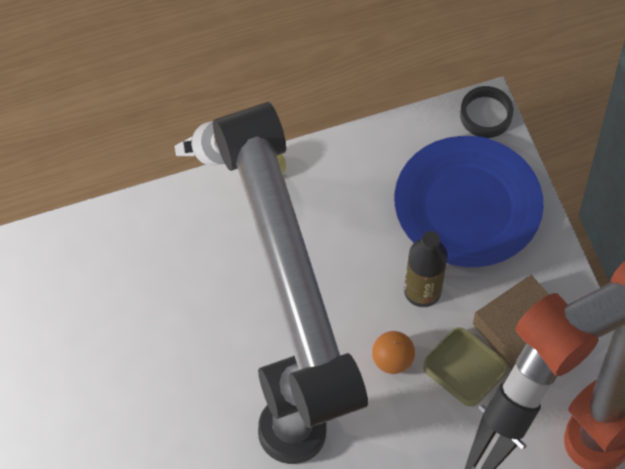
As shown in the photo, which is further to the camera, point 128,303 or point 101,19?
point 101,19

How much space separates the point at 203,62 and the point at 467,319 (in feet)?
4.15

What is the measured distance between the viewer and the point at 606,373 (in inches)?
159.15

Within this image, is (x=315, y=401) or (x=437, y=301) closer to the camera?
(x=315, y=401)

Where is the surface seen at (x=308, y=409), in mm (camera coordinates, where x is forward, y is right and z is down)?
(3833, -7, 262)

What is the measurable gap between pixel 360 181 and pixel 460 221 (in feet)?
0.63

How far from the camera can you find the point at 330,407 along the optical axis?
3.84 metres

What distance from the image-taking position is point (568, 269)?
14.660 feet

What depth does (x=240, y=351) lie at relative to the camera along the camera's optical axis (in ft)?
14.35

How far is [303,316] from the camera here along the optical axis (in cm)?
391.8

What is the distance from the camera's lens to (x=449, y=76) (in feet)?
17.92

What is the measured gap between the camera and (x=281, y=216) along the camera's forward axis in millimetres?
4021

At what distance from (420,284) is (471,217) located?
21.5 cm

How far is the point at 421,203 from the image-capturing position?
14.805ft

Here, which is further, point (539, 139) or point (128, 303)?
point (539, 139)

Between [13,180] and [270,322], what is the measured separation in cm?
109.4

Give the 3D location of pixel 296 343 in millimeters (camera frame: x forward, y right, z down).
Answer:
(3909, -25, 166)

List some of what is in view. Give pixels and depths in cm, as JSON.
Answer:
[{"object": "tray", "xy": [465, 366], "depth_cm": 437.1}]
